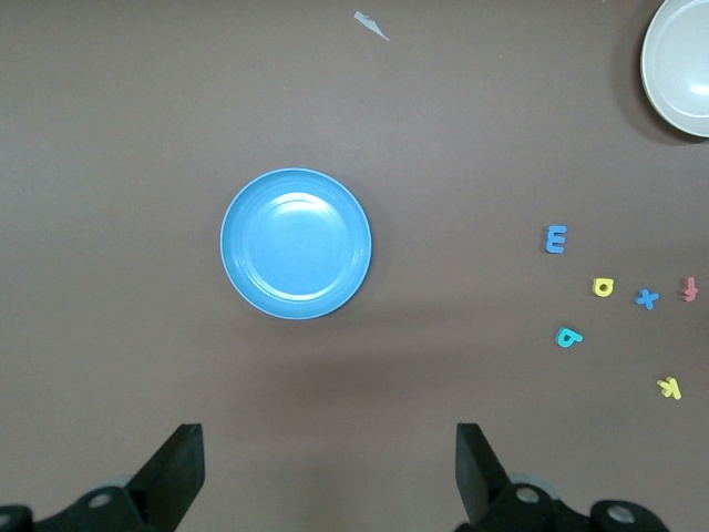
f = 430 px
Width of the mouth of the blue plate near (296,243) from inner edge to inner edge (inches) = 7
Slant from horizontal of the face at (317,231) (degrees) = 1
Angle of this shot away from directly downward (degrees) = 7
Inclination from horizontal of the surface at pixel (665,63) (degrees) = 8
